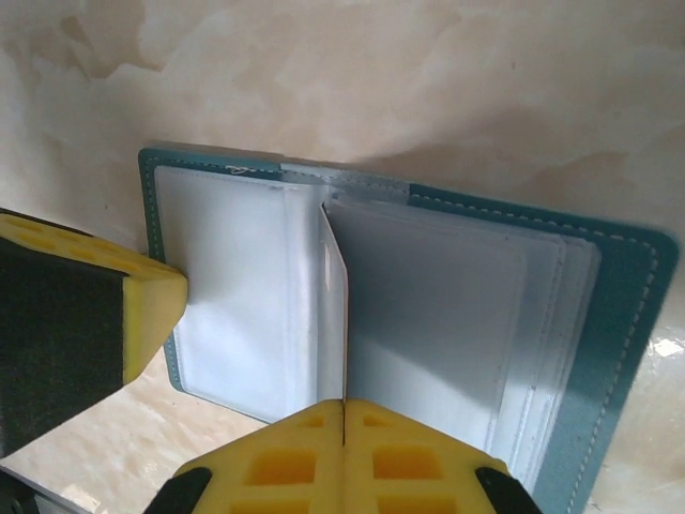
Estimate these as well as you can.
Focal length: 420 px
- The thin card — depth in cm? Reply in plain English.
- Close to 13.7 centimetres.
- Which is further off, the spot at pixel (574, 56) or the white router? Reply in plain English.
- The camera can't see the white router from here.
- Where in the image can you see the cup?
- I don't see the cup anywhere in the frame.
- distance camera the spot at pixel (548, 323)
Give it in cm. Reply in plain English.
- Looks like 11.2 centimetres.
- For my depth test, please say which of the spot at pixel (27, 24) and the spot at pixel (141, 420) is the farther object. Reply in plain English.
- The more distant is the spot at pixel (141, 420).
